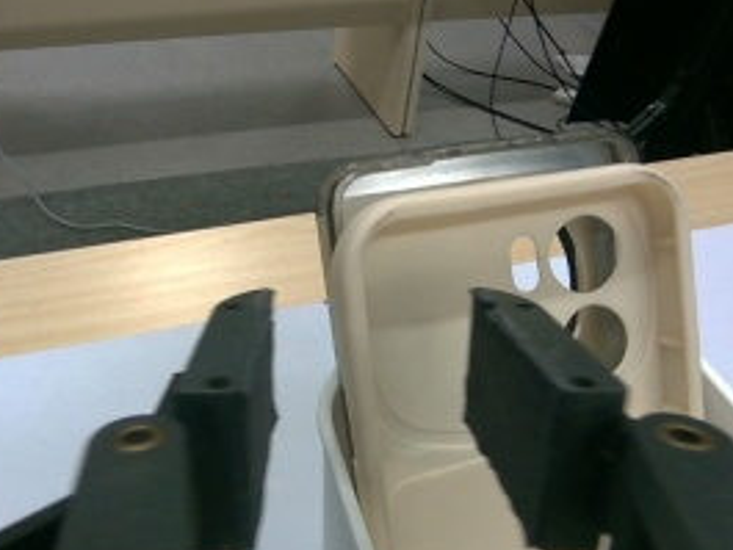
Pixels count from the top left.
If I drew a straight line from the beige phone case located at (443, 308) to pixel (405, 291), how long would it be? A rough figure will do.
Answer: 1 cm
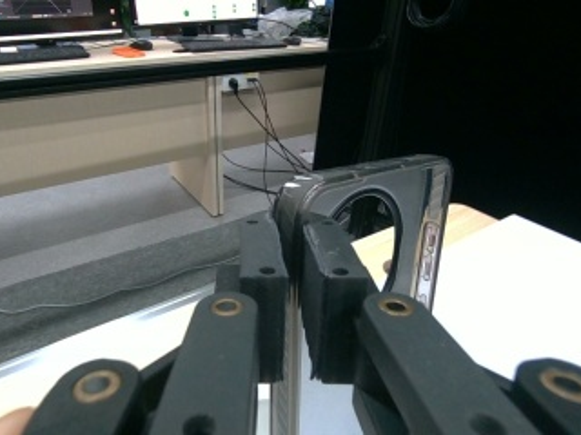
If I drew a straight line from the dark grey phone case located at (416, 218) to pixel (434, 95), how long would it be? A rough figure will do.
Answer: 130 cm
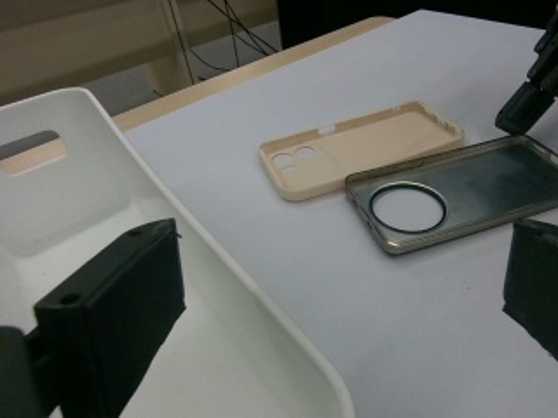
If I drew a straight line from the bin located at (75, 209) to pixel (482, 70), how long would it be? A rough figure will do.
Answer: 44 cm
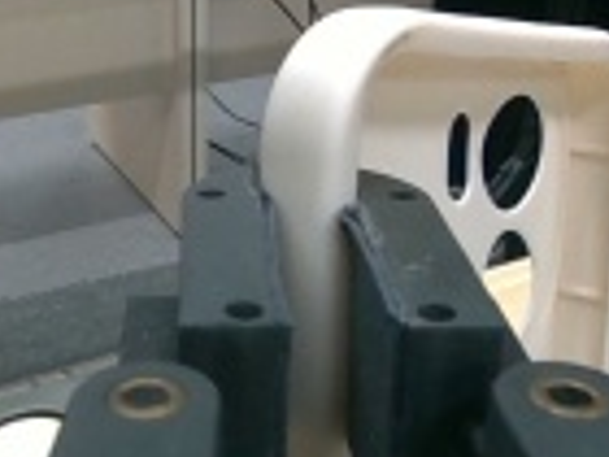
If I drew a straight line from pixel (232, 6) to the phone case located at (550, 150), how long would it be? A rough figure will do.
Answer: 160 cm
